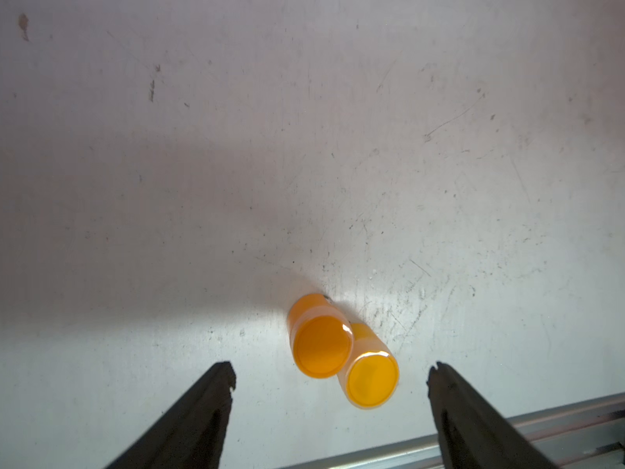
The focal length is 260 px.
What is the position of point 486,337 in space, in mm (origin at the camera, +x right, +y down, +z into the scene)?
(133, 73, 192)

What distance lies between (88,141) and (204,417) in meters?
0.137

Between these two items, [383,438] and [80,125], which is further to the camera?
[383,438]

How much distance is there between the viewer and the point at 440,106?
0.170m

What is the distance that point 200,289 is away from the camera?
0.507 feet

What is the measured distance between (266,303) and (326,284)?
0.127 ft

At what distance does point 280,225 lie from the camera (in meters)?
0.159

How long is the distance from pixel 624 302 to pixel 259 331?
314 mm

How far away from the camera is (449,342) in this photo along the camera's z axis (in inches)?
7.34

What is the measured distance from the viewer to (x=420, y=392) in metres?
0.186

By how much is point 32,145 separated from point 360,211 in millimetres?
171

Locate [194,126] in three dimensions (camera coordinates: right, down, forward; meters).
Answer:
(-0.064, -0.055, 0.146)

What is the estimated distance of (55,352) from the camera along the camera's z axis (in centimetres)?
14.6

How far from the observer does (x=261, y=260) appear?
0.521ft

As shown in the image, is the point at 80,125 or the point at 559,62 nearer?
the point at 80,125

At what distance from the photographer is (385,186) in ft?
0.551

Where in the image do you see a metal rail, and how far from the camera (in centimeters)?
[561,414], 21.4 centimeters
